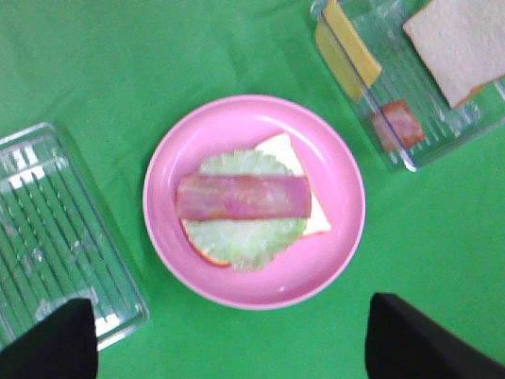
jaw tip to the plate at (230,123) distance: 358 mm.
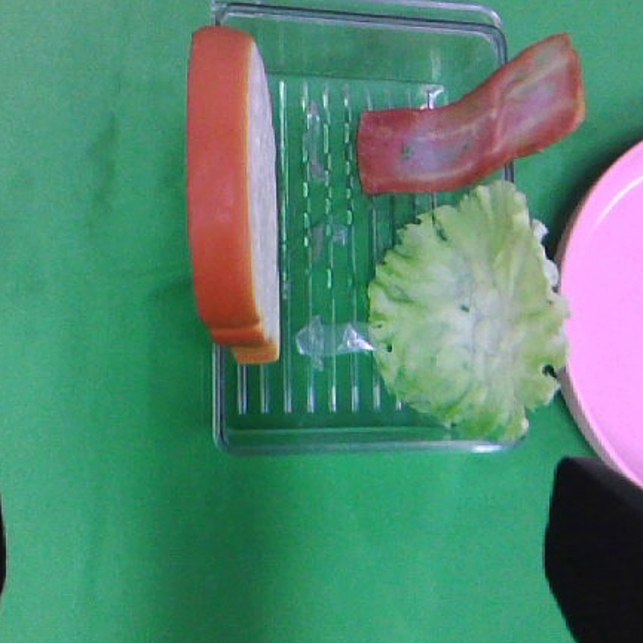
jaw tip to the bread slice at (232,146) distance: 127 mm.
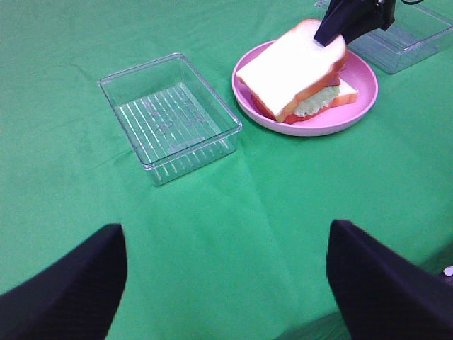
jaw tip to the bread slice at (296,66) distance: 394 mm.
